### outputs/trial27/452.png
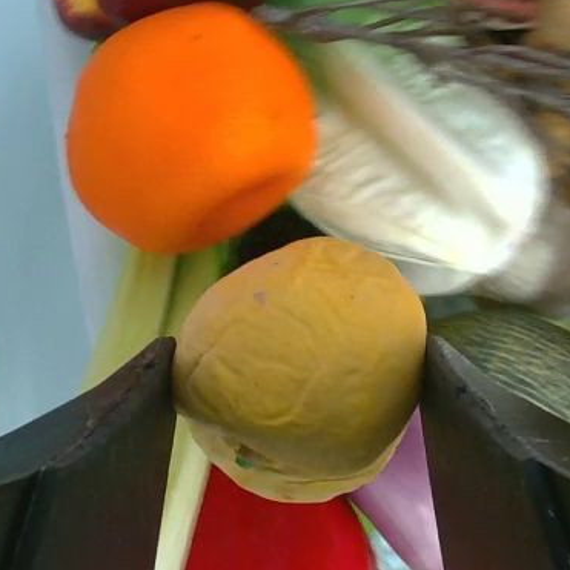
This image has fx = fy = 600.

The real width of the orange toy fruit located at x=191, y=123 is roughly 7.0 centimeters.
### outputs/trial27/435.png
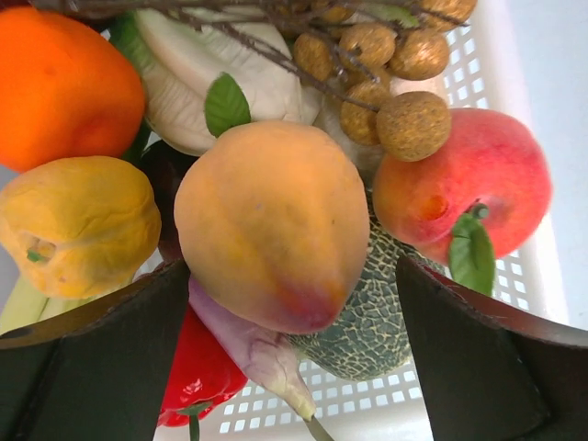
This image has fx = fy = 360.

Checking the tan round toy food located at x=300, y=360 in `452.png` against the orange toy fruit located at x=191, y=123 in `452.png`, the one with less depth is the tan round toy food.
